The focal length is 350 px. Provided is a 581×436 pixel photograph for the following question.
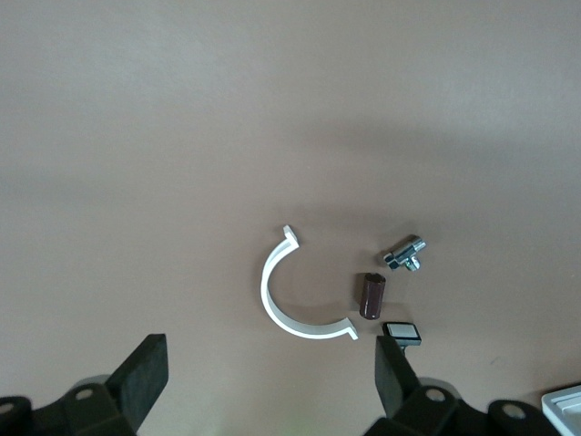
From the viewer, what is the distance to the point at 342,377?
1.858 ft

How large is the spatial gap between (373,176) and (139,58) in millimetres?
316

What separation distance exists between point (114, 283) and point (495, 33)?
1.927 feet

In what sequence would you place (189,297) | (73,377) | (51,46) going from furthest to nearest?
(73,377) > (189,297) > (51,46)

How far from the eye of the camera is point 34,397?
566 mm

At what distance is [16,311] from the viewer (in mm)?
514

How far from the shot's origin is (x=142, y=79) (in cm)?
41.6

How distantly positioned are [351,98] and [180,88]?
0.205 meters

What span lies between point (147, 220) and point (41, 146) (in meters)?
0.155

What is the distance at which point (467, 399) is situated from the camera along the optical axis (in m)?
0.588

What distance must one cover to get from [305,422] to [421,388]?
56.7cm

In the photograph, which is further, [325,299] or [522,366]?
[522,366]

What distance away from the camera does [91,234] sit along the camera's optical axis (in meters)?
0.478

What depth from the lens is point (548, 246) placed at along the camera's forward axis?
0.498 metres

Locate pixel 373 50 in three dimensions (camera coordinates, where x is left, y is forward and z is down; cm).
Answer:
(-9.7, 41.1, -19.5)

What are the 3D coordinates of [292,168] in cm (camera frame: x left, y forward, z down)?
(-0.3, 45.4, -6.4)

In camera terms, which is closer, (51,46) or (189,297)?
(51,46)

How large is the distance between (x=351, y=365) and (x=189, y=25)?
524mm

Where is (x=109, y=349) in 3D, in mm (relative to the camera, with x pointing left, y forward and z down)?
(278, 539, 203)

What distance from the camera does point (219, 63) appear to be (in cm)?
41.3

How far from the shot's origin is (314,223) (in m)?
0.479

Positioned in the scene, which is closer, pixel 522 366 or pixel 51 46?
pixel 51 46

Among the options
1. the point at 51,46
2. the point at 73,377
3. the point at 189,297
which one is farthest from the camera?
the point at 73,377
